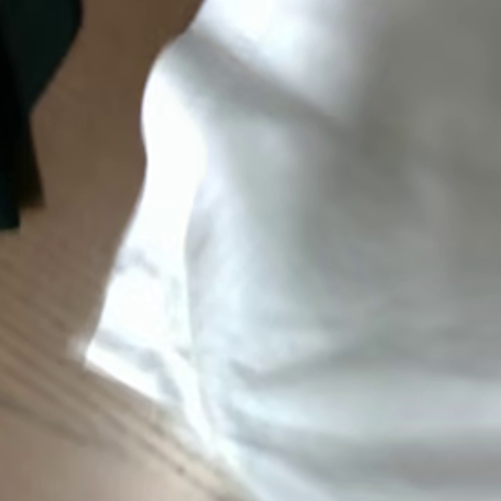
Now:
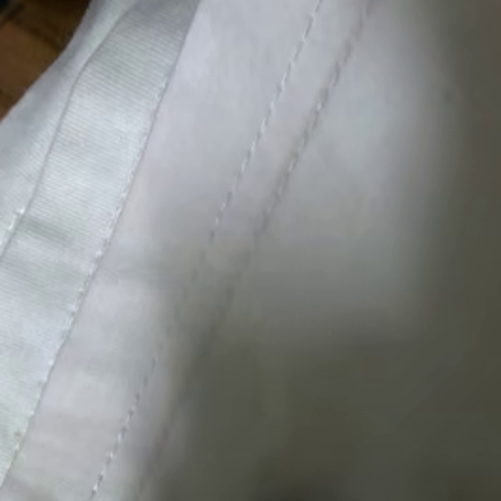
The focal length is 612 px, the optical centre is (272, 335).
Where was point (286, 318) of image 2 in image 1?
out of view
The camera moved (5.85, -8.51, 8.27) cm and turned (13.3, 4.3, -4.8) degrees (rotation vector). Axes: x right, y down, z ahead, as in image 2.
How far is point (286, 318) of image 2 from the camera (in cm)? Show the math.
In image 1: out of view, so can't triangulate
Estimated depth ~ 9.4 cm
